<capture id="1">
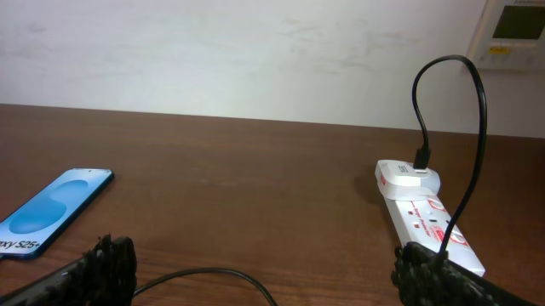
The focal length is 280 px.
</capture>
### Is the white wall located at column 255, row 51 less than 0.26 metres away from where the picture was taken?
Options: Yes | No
No

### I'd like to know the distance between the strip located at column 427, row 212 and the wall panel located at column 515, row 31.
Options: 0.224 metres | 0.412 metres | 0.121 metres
0.412 metres

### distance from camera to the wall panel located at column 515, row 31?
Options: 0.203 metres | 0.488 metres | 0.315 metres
0.488 metres

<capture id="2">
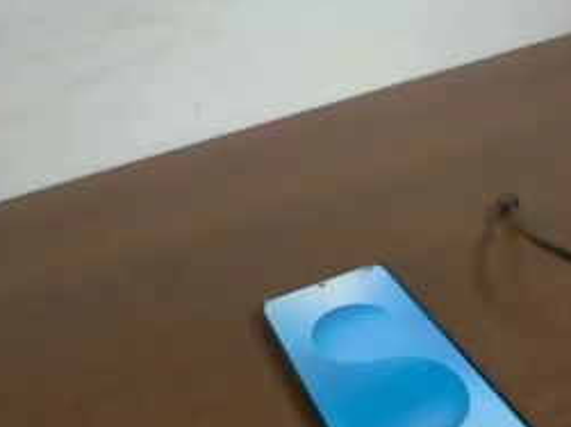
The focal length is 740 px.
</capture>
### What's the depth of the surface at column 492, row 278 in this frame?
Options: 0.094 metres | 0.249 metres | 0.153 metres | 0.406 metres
0.406 metres

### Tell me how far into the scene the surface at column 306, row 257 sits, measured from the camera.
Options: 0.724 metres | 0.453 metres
0.453 metres

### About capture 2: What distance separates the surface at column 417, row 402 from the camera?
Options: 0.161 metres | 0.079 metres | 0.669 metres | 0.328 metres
0.328 metres

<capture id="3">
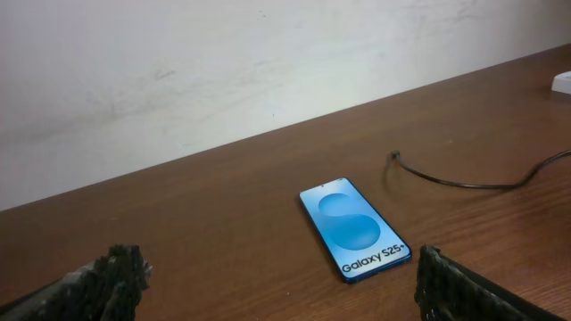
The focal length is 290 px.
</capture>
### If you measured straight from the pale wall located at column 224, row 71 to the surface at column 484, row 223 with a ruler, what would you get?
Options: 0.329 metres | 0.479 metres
0.479 metres

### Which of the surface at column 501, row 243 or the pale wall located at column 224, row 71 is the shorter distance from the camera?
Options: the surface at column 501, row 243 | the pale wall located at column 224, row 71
the surface at column 501, row 243

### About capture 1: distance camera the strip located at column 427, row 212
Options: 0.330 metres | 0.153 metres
0.330 metres

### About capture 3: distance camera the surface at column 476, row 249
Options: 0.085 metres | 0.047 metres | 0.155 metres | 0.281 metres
0.281 metres

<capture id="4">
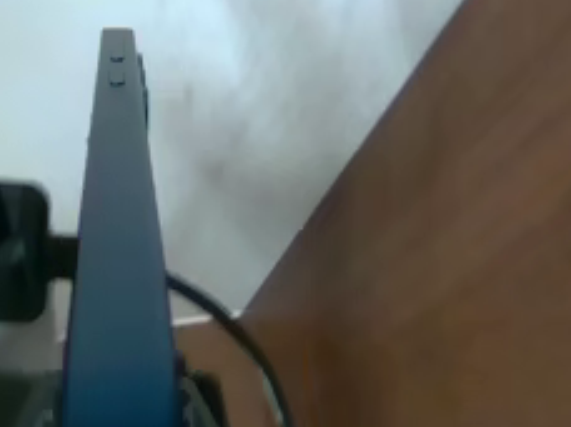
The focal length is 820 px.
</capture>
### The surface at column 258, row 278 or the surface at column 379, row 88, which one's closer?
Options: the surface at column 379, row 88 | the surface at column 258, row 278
the surface at column 379, row 88

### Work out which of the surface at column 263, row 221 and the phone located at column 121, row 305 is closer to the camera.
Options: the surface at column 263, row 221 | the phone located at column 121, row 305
the phone located at column 121, row 305

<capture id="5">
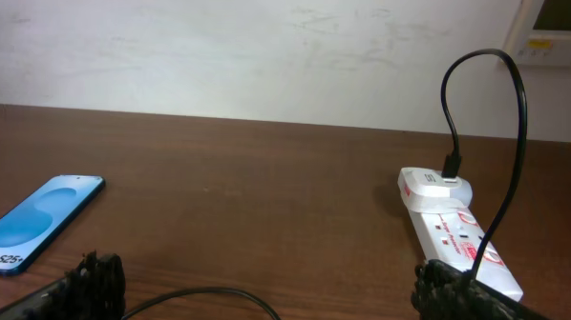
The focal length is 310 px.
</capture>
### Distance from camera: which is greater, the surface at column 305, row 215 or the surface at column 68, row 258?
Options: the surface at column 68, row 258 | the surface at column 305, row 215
the surface at column 305, row 215

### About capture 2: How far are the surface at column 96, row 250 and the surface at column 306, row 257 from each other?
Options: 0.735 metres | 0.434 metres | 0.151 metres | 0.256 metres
0.151 metres

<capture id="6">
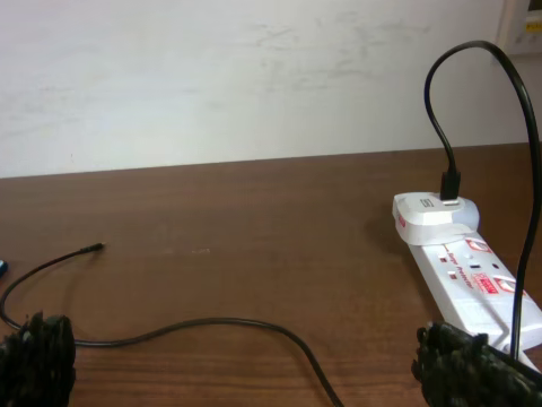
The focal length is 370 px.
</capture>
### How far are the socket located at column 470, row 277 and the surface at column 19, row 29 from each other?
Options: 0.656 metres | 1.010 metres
0.656 metres

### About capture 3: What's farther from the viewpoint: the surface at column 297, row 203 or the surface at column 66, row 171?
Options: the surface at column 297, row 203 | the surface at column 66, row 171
the surface at column 66, row 171

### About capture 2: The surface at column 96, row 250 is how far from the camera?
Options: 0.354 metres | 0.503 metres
0.503 metres

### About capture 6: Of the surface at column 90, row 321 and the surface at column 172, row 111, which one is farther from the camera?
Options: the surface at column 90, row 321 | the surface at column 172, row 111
the surface at column 172, row 111

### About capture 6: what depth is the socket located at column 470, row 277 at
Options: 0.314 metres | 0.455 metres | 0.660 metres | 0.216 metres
0.314 metres

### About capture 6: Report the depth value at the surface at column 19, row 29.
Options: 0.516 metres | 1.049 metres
0.516 metres

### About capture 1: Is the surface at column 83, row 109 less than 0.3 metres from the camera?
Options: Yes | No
No

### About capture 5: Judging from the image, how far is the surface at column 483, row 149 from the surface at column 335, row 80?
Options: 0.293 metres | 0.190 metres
0.293 metres

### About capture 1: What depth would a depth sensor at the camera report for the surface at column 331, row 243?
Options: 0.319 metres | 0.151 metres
0.319 metres

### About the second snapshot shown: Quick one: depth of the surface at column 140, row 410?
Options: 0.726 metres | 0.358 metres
0.358 metres

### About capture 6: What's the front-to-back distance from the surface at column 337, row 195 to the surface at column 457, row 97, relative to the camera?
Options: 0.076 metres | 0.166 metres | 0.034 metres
0.076 metres

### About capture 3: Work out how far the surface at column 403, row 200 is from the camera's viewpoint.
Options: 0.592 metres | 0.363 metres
0.363 metres

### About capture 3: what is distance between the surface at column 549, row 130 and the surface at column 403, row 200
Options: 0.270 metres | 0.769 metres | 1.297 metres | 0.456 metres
0.270 metres

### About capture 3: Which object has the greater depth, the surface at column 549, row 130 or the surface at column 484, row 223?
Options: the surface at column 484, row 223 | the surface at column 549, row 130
the surface at column 549, row 130

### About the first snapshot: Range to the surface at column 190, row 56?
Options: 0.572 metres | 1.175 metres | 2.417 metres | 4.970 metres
0.572 metres

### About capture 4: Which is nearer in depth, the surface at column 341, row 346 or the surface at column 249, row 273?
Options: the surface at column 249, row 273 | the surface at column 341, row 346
the surface at column 341, row 346

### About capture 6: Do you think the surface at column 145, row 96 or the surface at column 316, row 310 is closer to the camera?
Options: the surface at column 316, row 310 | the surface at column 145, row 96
the surface at column 316, row 310

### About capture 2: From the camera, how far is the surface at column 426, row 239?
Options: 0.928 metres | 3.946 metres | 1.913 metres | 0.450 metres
0.450 metres

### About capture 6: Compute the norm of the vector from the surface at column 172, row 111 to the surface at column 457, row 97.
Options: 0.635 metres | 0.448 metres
0.448 metres

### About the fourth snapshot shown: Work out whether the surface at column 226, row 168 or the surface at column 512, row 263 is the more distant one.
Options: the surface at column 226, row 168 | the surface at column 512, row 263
the surface at column 226, row 168

